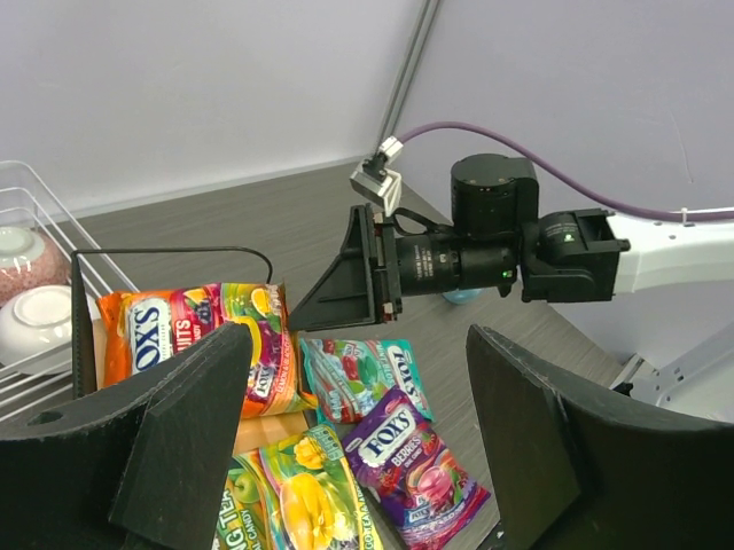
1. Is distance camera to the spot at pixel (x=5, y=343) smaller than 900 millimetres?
yes
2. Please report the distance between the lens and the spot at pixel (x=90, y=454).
62 millimetres
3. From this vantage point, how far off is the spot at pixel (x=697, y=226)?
360 millimetres
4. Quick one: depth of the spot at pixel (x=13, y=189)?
605 millimetres
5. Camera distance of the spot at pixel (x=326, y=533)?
287 millimetres
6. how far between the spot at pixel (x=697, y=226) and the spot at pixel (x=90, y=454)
432 millimetres
